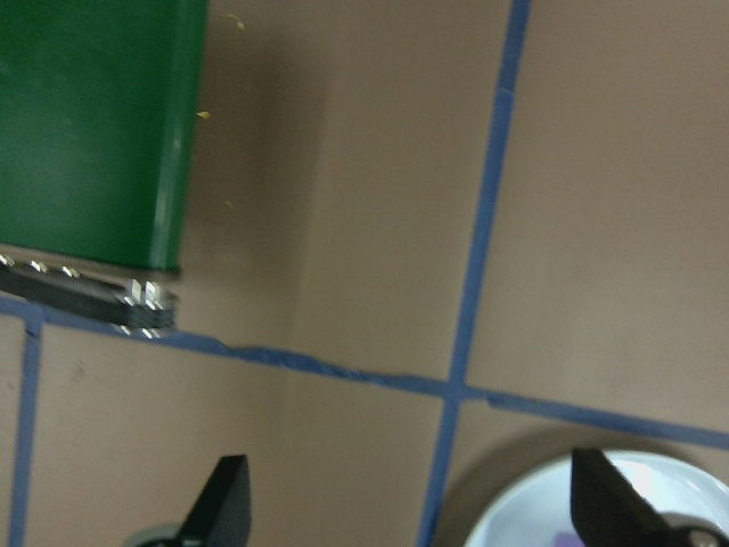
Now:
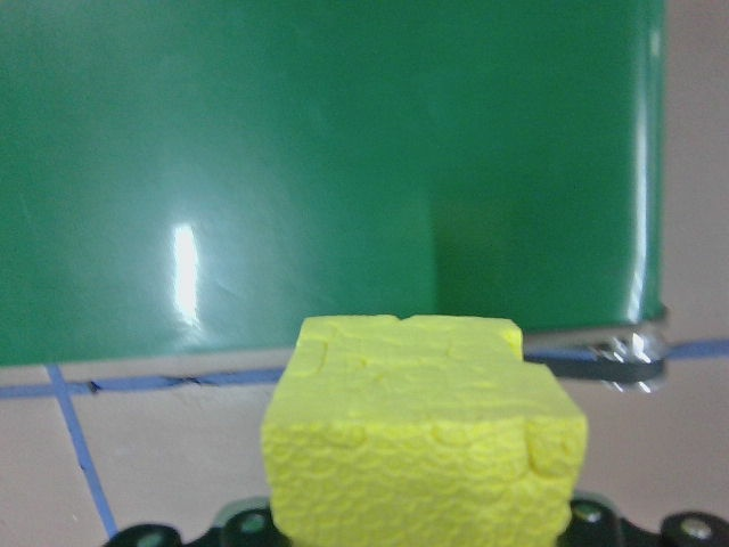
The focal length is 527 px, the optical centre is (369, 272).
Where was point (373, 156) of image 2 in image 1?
out of view
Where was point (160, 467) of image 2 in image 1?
out of view
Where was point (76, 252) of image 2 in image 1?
out of view
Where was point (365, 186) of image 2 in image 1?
out of view
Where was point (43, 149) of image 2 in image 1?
out of view
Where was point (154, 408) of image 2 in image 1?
out of view
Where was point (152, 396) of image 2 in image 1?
out of view
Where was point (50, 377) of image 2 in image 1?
out of view
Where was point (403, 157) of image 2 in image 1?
out of view
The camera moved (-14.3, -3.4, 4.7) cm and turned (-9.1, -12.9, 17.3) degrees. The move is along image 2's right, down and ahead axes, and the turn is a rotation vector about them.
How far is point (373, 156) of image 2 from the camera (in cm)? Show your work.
Match in image 1: out of view, so can't triangulate
Estimated depth ≈ 18.7 cm
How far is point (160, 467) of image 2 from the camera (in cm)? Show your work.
Match in image 1: out of view, so can't triangulate
Estimated depth ≈ 34.8 cm
